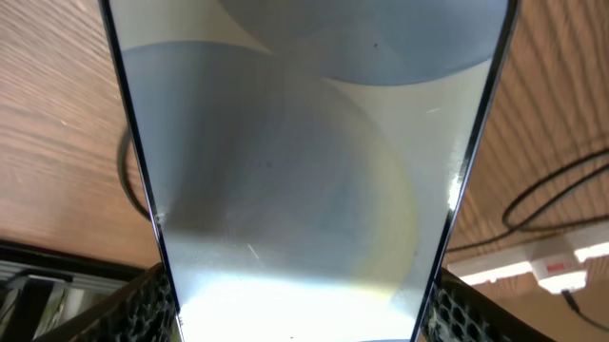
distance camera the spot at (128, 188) 23.6cm
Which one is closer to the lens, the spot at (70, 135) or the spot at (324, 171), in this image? the spot at (324, 171)
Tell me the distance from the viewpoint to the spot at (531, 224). 35.6cm
